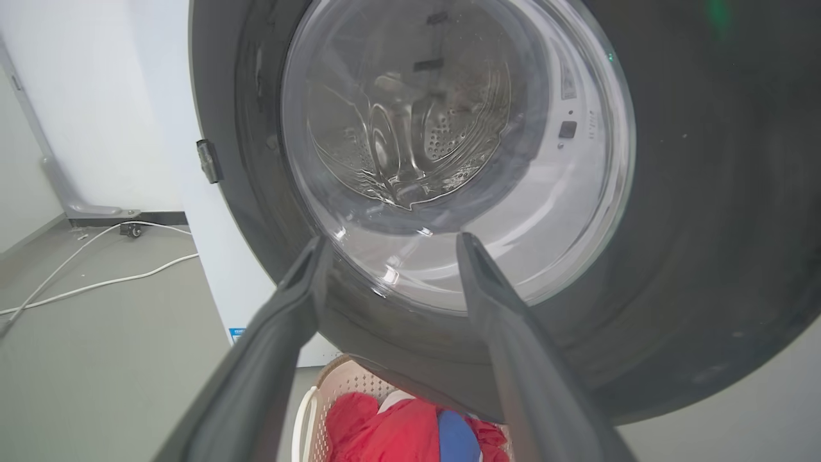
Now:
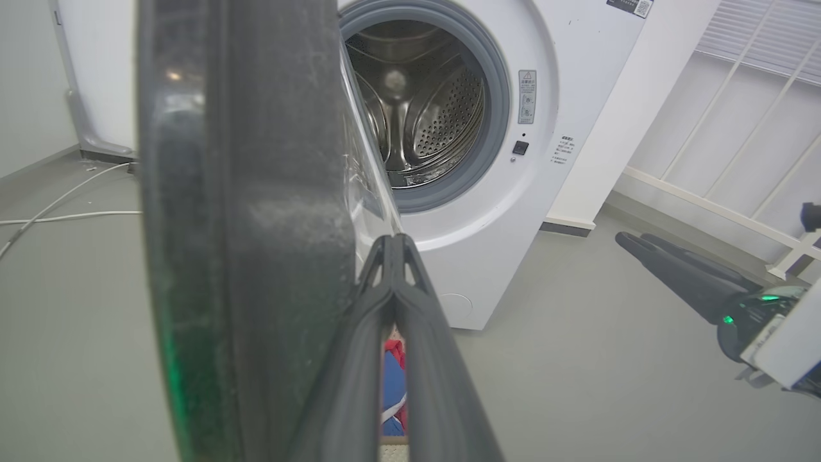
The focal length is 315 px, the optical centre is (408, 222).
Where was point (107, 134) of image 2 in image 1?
[92, 196]
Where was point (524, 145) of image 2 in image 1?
[572, 125]
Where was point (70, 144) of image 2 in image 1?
[55, 214]
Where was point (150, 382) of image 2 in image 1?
out of view
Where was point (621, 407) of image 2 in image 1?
[720, 409]
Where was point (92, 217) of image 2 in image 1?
[87, 291]
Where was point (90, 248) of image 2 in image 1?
[88, 327]
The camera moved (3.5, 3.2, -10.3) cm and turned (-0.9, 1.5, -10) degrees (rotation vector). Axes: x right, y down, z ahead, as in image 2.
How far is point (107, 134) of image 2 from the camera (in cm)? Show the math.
In image 1: (92, 196)
Lens distortion: too large to triangulate
Depth by eye ≈ 100.4 cm
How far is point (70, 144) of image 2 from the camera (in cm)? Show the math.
In image 1: (55, 214)
Lens distortion: too large to triangulate
Depth by eye ≈ 96.6 cm
